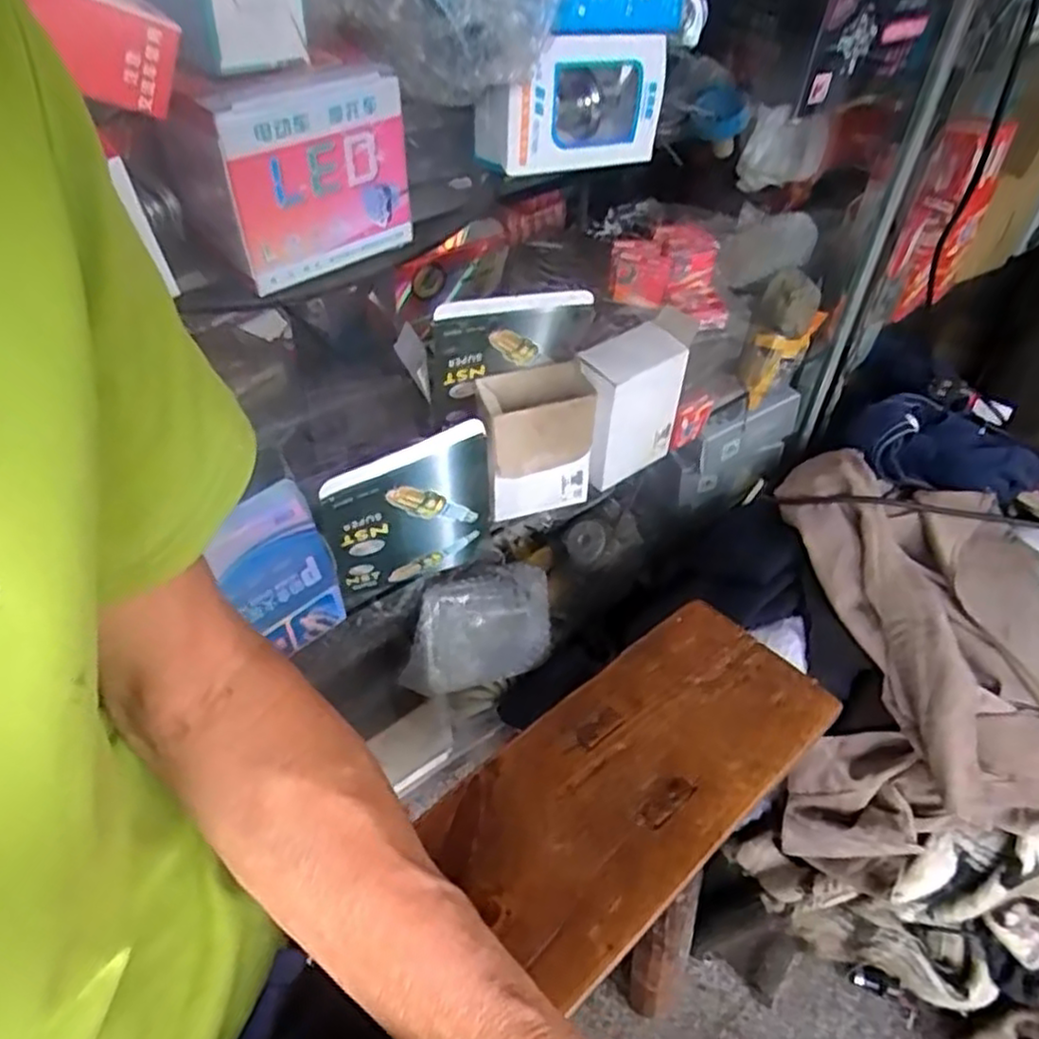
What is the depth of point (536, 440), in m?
0.624
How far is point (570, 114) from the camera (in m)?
0.422
